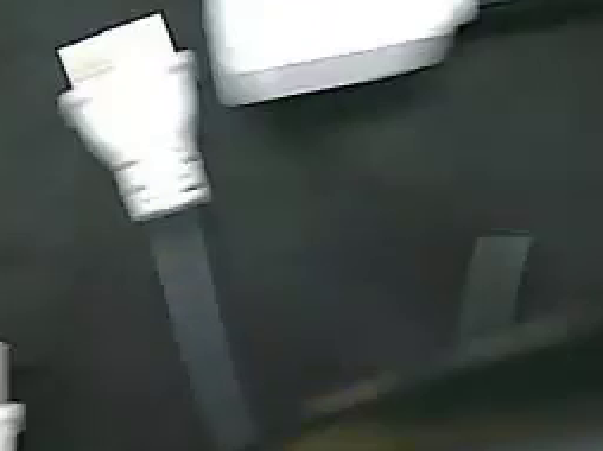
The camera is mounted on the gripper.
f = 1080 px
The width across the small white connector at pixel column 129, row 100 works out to 3.1 cm.
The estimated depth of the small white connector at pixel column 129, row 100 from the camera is 28.5 cm.
